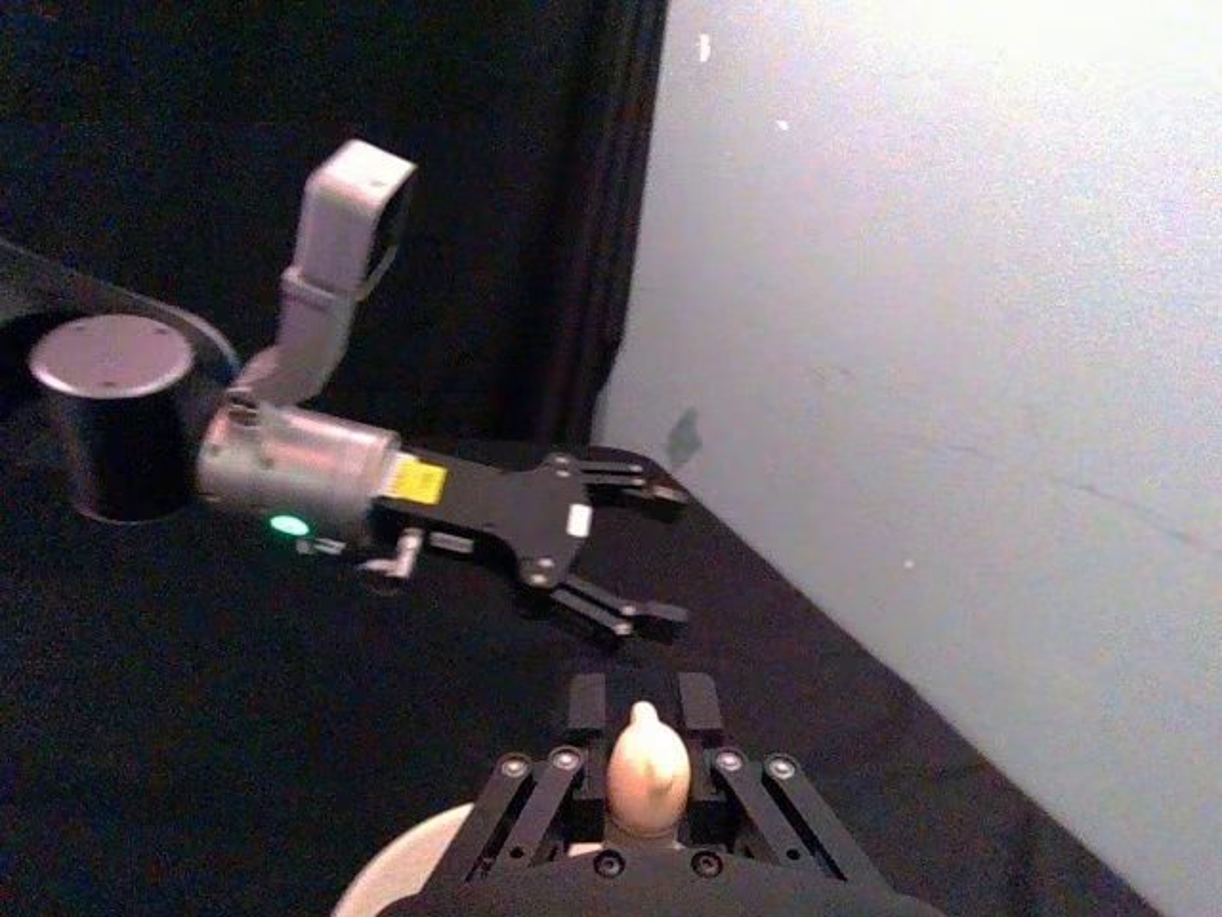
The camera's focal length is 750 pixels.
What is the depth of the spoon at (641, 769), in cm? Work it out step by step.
True size ≈ 1.6 cm
Edges: (607, 762), (690, 779)
Size in pixels = √((690 − 607)² + (779 − 762)²) = 85 px
Distance = focal length × true size ÷ size in pixels = 750 × 1.6 ÷ 85 = 14.1 cm
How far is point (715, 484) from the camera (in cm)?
77.1
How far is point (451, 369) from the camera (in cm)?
96.2
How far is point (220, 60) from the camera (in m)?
0.751
